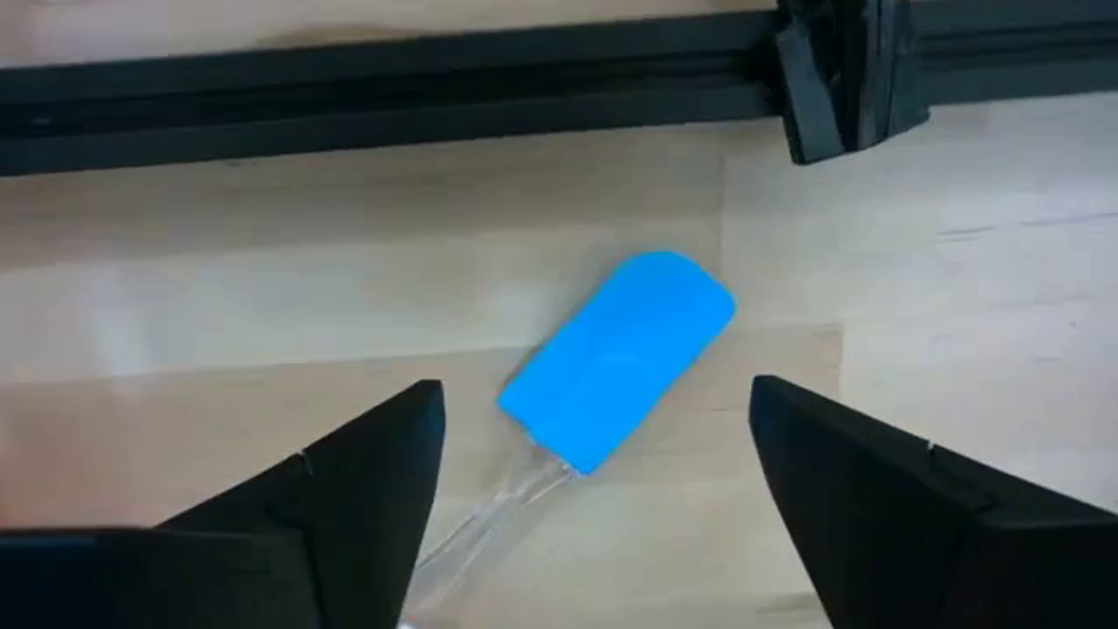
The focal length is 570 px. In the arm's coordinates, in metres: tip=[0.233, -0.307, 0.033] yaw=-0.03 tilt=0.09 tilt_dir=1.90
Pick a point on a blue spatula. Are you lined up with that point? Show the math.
Blue spatula: at (615, 364)
Spot straight below the gripper: (603, 342)
Error right in the image ≈ 0.003 m
Error up in the image ≈ -0.006 m
Image right, in the arm's axes = (cos(yaw), sin(yaw)) = (cos(-0.03), sin(-0.03)) = (1.000, -0.030)
Image up, in the arm's axes = (-sin(yaw), cos(yaw)) = (0.030, 1.000)
Move = error right · image right + error up · image up = 0.003 · (1.000, -0.030) + (-0.006) · (0.030, 1.000) = (0.003, -0.006) m
Target = tip + move = (0.233, -0.307) + (0.003, -0.006) = (0.236, -0.313) m
Length of the move = √(0.003² + (-0.006)²) = 0.007 m
Lined up (within 0.02 m)? 0.007 < 0.02, so yes
